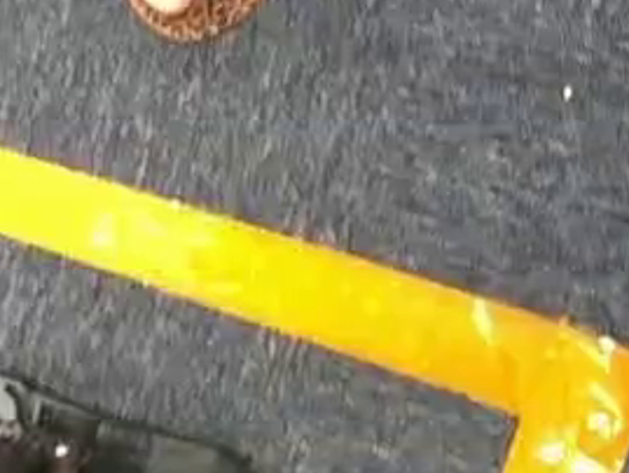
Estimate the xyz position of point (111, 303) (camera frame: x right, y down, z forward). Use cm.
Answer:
(-14.1, 4.6, 68.1)

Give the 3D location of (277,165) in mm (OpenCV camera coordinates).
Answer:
(-26, -46, 653)

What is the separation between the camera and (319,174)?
648 mm

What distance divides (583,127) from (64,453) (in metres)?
0.378

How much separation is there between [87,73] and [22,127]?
0.064m

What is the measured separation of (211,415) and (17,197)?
20.5 cm

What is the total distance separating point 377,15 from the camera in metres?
0.638

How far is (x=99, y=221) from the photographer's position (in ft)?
2.232

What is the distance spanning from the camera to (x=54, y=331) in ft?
2.265

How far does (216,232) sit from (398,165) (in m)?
0.125

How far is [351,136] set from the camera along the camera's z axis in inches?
25.30

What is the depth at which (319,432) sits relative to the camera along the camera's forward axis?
653mm

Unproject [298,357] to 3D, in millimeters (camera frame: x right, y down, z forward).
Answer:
(-13, 77, 655)

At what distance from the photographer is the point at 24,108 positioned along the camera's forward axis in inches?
27.39

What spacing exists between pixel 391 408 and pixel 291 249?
4.56 inches

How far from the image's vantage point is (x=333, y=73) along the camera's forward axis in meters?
0.644

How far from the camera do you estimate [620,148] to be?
0.610 meters

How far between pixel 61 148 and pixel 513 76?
0.302 m
